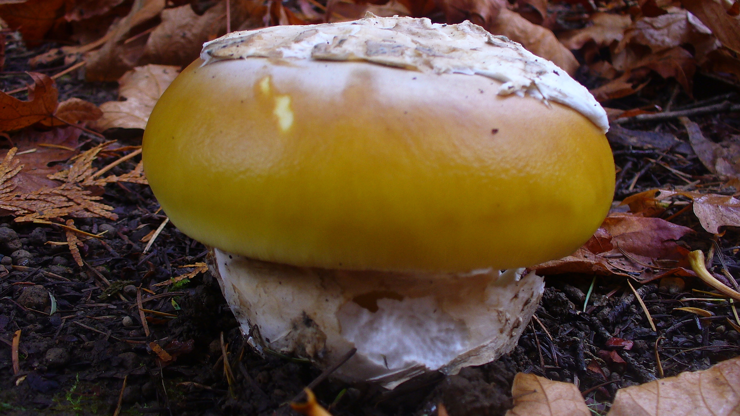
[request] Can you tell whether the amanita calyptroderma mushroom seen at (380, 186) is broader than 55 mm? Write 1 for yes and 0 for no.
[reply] 1
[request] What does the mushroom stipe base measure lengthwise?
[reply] Estimated 70 mm.
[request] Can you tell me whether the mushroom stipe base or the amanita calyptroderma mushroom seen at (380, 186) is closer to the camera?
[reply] The amanita calyptroderma mushroom, I think.
